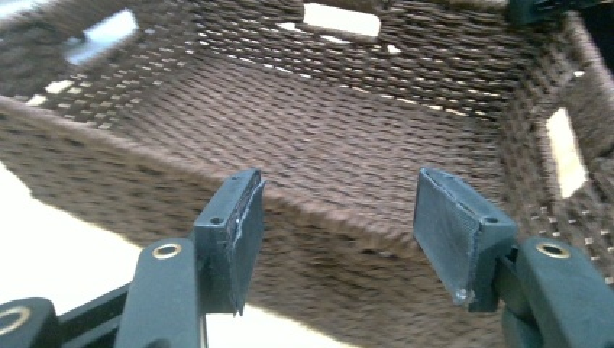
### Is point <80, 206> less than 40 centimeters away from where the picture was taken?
Yes

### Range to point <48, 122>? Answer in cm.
Point <48, 122> is at a depth of 17.2 centimeters.

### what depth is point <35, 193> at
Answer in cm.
The distance between the lens and point <35, 193> is 24.2 centimeters.

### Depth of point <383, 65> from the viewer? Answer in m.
The depth of point <383, 65> is 0.344 meters.

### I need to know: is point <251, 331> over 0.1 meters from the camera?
Yes

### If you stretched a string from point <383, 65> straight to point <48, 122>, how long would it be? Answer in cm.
As the crow flies, point <383, 65> to point <48, 122> is 29.9 centimeters.

